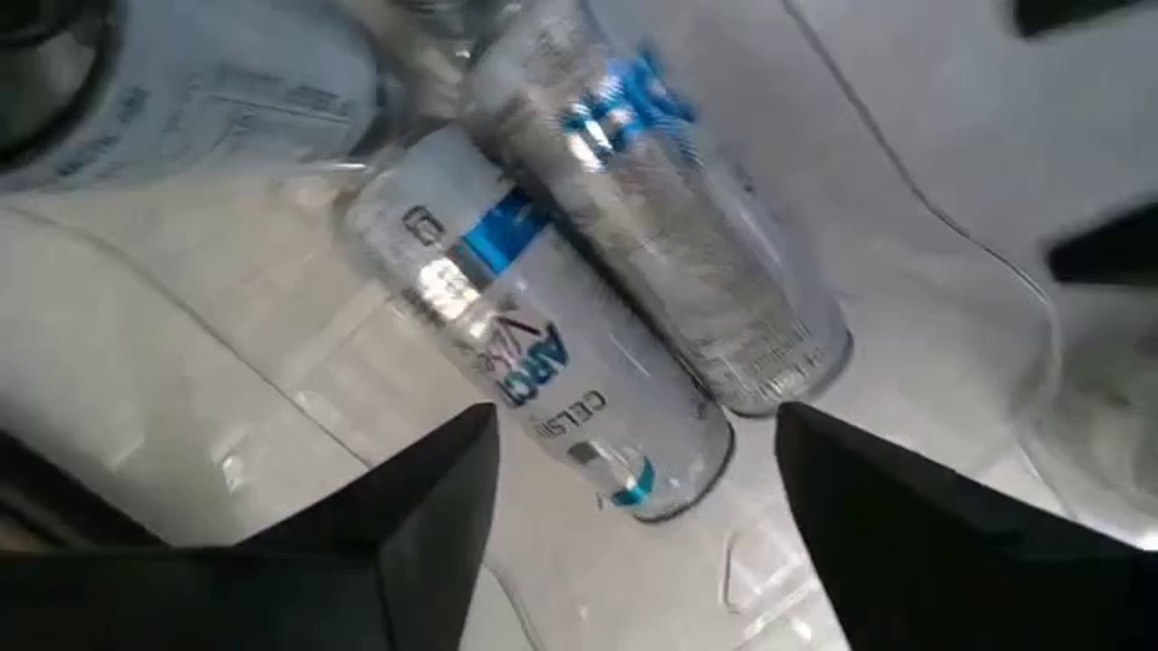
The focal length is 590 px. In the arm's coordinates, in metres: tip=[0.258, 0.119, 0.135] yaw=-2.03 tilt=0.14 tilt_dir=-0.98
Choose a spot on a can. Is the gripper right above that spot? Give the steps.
Can: pixel (532, 326)
Where the gripper would land: (606, 322)
Gap right in the picture ≈ -0.024 m
Gap up in the picture ≈ 0.001 m
Picture right, in the arm's axes = (cos(yaw), sin(yaw)) = (cos(-2.03), sin(-2.03)) = (-0.443, -0.896)
Picture up, in the arm's axes = (-sin(yaw), cos(yaw)) = (0.896, -0.443)
Move = gap right × picture right + gap up × picture up = -0.024 × (-0.443, -0.896) + 0.001 × (0.896, -0.443) = (0.012, 0.021) m
New position = tip + move = (0.258, 0.119) + (0.012, 0.021) = (0.270, 0.140) m
Distance to move = √(0.012² + 0.021²) = 0.024 m
Lined up (within 0.02 m)? 0.024 ≥ 0.02, so no
